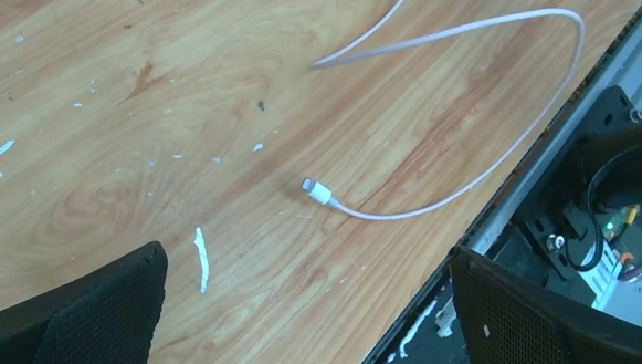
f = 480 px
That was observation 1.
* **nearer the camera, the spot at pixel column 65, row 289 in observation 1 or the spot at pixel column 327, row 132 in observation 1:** The spot at pixel column 65, row 289 in observation 1
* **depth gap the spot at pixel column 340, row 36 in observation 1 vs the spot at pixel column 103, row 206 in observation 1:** 8.8 cm
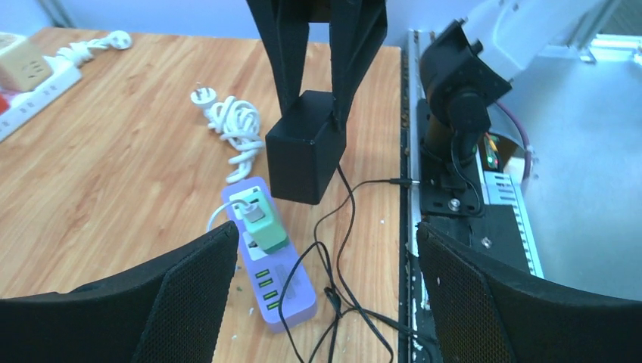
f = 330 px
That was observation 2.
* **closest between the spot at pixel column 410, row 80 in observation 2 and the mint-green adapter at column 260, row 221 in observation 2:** The mint-green adapter at column 260, row 221 in observation 2
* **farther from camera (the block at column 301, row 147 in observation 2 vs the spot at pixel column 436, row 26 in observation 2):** The spot at pixel column 436, row 26 in observation 2
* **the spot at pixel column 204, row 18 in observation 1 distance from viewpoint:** 27.6 cm
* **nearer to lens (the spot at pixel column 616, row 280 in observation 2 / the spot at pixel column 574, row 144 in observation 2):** The spot at pixel column 616, row 280 in observation 2
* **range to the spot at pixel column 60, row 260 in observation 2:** 34.1 cm
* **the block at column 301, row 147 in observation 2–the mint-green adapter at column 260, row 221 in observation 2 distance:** 11.8 cm
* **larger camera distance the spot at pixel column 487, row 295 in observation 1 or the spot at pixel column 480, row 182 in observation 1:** The spot at pixel column 480, row 182 in observation 1
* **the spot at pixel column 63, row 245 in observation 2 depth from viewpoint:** 35.1 cm
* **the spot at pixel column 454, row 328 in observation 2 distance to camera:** 9.9 cm
